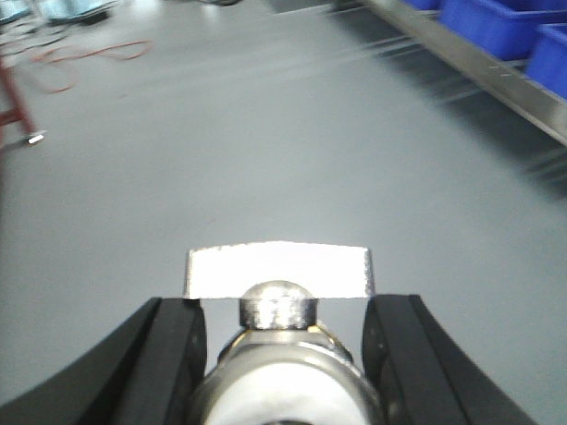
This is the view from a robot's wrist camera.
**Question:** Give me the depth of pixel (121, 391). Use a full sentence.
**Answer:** Pixel (121, 391) has a depth from the camera of 0.09 m.

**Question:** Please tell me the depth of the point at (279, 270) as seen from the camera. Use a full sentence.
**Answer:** The camera sees the point at (279, 270) at a depth of 0.11 m.

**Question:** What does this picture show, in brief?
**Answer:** It shows a close-up view past a shiny metallic piece and dark gripper parts toward a broad grey surface with blue containers in the distance.

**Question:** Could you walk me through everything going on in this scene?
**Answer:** A shiny, rounded metallic piece sits at the bottom centre between two dark parts, with a plain white rectangular shape just above it. Beyond that is a wide, mostly empty grey surface. In the blurry background there are blue containers at the upper right, and a thin reddish cable and a red frame at the upper left.

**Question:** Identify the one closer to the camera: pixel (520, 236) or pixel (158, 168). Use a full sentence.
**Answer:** Depth-wise, of pixel (520, 236) and pixel (158, 168), the nearer is pixel (520, 236).

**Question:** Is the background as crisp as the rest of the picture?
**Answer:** No, the background looks soft and blurry.

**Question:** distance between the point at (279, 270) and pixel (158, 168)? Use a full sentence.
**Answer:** The 3D distance between the point at (279, 270) and pixel (158, 168) comes to 1.77 m.

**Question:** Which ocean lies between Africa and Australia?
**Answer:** The Indian Ocean

